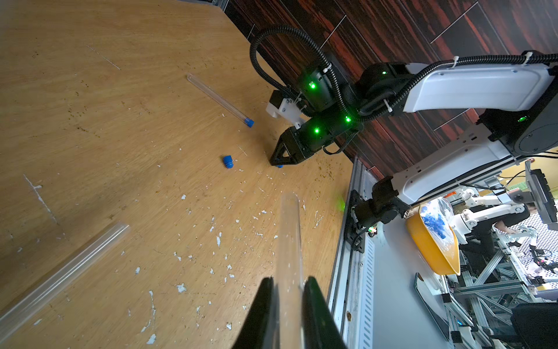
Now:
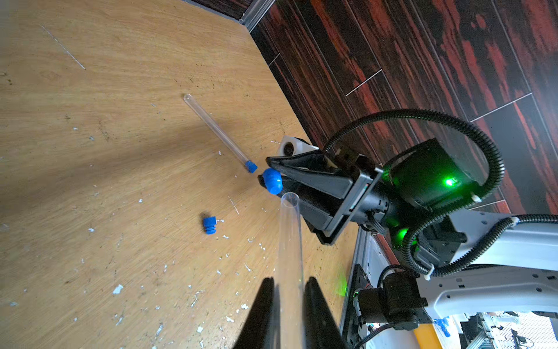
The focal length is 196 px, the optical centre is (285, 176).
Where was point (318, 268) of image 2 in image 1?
[318, 192]
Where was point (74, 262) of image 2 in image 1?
[156, 182]
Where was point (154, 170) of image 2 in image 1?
[182, 130]
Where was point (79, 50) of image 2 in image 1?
[113, 57]
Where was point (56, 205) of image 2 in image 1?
[136, 152]
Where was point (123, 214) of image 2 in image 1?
[173, 157]
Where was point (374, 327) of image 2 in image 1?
[372, 232]
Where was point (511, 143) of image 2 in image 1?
[468, 53]
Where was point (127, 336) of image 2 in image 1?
[196, 220]
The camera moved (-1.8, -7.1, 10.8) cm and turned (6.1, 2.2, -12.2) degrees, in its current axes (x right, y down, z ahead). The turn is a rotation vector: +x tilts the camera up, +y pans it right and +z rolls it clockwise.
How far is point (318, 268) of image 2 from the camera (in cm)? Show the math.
In image 1: (318, 192)
Lens distortion: small, but non-square pixels can throw off triangulation
Depth ≈ 41.4 cm
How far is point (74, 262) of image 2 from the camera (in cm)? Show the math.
In image 1: (156, 182)
Lens distortion: small
With the camera's turn undone = (156, 182) rotated by (-6.1, -2.2, 12.2) degrees = (144, 174)
Disparity in y = 174 - 262 = -88 px
Pixels from centre = 174 - 176 = -2 px
Depth = (focal length · move down - pixels from centre · move ahead) / disparity = (196 · (-7.1) - (-2) · 10.8) / (-88) = (-1391.6 - (-21.6)) / (-88) = -1370 / (-88) = 15.6 cm
